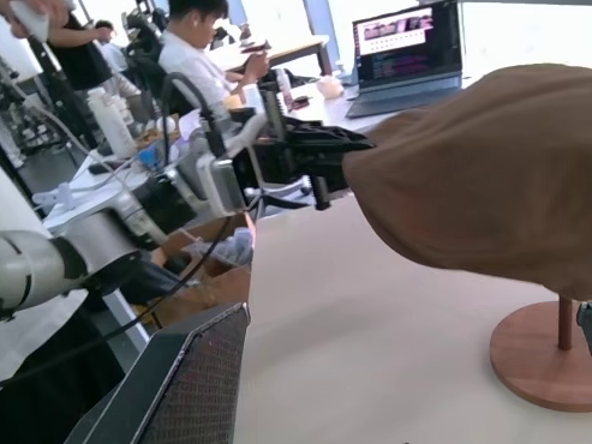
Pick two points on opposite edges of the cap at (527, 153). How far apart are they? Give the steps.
Actual size ~ 13.4 cm
Edges: (500, 276), (548, 65)
Apparent size = sqrt((548 - 500)**2 + (276 - 65)**2) = 216 px
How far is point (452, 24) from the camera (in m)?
1.240
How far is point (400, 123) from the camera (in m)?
0.379
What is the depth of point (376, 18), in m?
1.290
